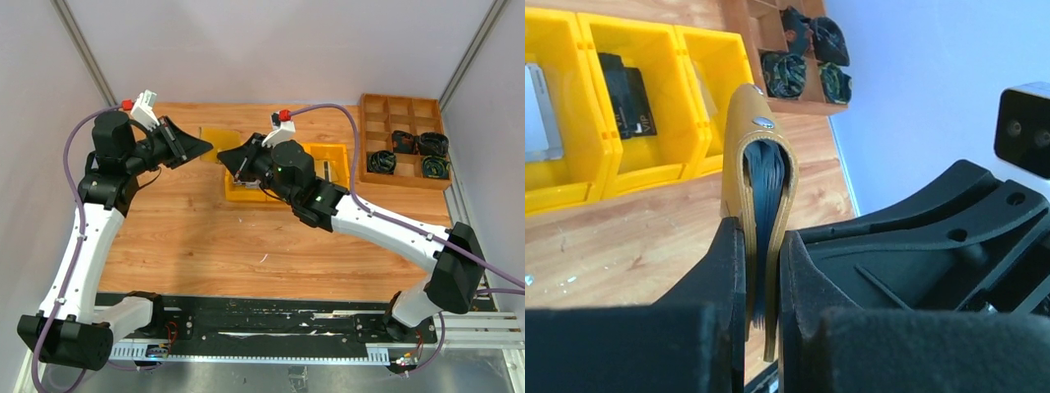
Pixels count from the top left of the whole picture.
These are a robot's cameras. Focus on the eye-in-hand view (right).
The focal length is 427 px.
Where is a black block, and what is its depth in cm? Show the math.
Location: (625, 106)
Endpoints: (616, 54), (639, 136)
Size in the image = √((639 - 616)² + (136 - 54)²) = 85 px
Actual size ≈ 10.1 cm
Depth = focal length · actual size / size in the image = 427 · 10.1 / 85 = 50.7 cm
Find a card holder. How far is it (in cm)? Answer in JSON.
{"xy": [762, 161], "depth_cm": 11.8}
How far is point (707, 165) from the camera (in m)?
0.54
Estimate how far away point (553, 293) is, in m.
0.41
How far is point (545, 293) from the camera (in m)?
0.40
